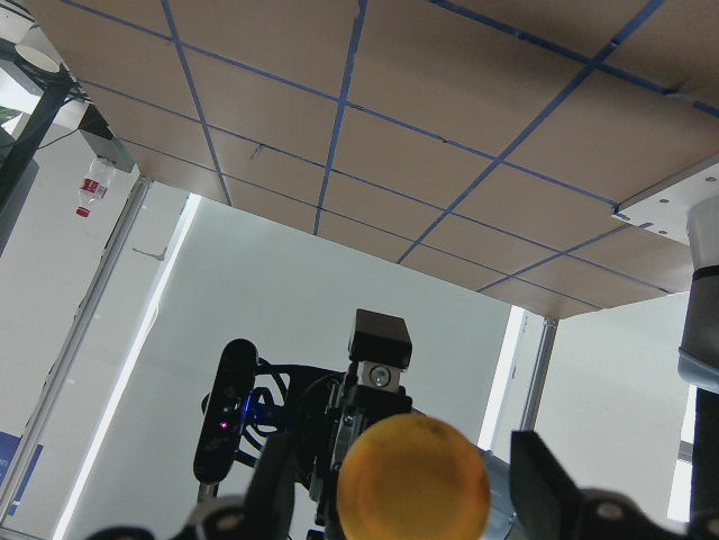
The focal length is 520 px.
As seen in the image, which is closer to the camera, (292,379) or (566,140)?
(292,379)

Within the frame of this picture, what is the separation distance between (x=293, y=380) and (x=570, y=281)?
0.983 m

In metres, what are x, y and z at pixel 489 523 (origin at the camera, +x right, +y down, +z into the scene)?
(0.033, 0.066, 0.136)

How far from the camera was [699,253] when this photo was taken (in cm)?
66.2

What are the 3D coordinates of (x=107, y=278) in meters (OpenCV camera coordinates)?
(-0.652, 0.021, 1.339)

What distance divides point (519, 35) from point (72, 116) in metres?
1.104

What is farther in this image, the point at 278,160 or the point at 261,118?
the point at 278,160

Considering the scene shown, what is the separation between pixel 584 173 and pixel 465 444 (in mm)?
672

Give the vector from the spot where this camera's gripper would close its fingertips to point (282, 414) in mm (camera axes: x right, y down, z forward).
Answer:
(-59, 28, 151)

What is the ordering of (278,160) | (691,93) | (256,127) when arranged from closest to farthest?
(691,93), (256,127), (278,160)

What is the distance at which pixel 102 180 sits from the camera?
1.421m

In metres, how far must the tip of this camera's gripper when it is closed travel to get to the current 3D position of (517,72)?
0.516

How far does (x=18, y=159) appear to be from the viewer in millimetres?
1131

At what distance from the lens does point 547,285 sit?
1.223 m

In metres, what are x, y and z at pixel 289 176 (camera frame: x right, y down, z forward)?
(-0.148, -0.192, 1.068)

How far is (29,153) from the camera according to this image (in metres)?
1.145

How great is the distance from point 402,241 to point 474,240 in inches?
8.14

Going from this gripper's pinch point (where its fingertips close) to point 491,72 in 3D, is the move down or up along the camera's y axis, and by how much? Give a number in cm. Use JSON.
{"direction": "up", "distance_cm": 27.8}

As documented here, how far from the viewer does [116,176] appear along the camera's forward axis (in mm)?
1452

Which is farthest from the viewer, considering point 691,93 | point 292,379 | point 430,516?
point 691,93

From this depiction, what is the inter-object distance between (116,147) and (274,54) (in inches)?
31.15

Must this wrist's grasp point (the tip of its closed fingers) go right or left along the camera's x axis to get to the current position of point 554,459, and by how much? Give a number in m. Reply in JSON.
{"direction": "right", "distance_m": 0.035}

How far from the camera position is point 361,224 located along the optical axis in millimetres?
1220

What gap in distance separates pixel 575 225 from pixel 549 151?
23.3 centimetres

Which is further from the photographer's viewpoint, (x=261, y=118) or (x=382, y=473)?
(x=261, y=118)

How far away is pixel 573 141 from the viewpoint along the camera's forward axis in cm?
65.7

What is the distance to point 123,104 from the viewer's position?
97.6cm
